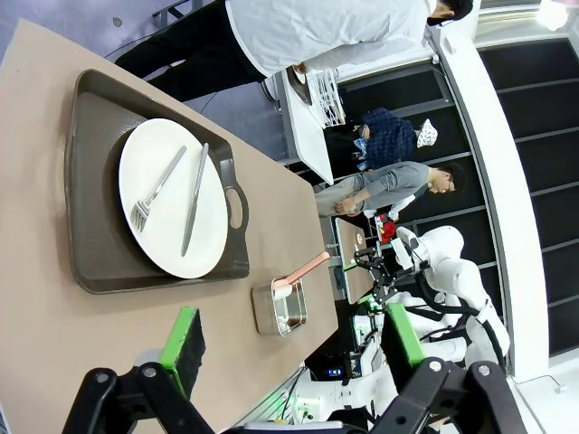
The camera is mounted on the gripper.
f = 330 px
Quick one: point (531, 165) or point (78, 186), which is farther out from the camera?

point (531, 165)

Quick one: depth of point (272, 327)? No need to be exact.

64 centimetres

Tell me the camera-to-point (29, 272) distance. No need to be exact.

26 centimetres

